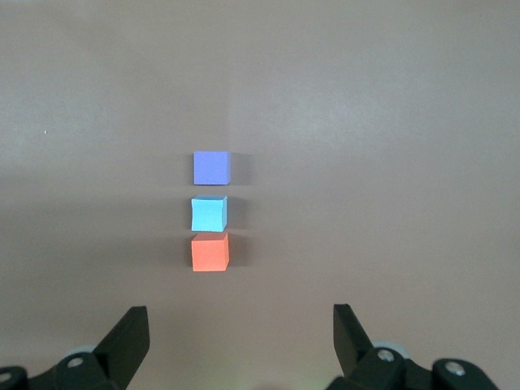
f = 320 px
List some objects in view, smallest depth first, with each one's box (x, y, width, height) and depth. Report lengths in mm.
1. dark blue cube: [193, 151, 38, 34], 569 mm
2. light blue cube: [192, 195, 36, 37], 580 mm
3. orange cube: [192, 232, 37, 39], 592 mm

